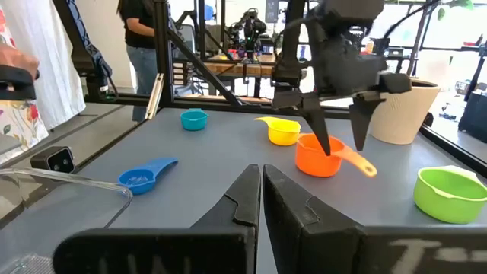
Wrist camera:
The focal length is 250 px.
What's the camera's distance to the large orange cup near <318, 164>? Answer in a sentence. The scene depth at the large orange cup near <318, 164> is 42.4cm.
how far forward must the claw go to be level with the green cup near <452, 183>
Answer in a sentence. Measured along the approach axis, the fingertips are short of the green cup near <452, 183> by 22.8cm.
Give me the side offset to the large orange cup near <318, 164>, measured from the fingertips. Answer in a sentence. To line the gripper up with the large orange cup near <318, 164>, it needs to move 11.5cm right.
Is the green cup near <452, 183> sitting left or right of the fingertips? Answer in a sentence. To grasp the green cup near <452, 183>, the jaws have to slide right.
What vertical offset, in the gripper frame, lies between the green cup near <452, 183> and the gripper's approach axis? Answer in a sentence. In the wrist view, the vertical jog that puts the tool tip in line with the green cup near <452, 183> is 13.4cm down.
